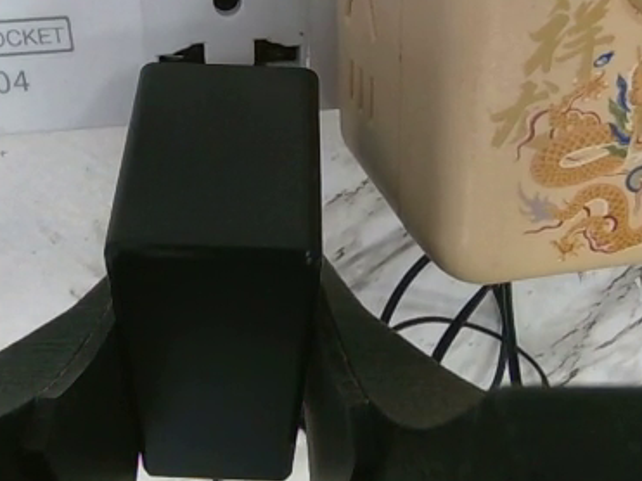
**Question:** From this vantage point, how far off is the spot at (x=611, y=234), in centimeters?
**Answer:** 9.9 cm.

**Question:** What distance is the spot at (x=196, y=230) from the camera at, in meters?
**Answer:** 0.093 m.

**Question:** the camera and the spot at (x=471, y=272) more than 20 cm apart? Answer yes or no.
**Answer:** No.

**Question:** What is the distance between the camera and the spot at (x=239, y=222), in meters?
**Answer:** 0.094 m.

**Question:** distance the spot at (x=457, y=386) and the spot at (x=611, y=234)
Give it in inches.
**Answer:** 1.4 in.

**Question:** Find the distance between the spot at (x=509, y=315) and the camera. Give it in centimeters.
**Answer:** 23.2 cm.

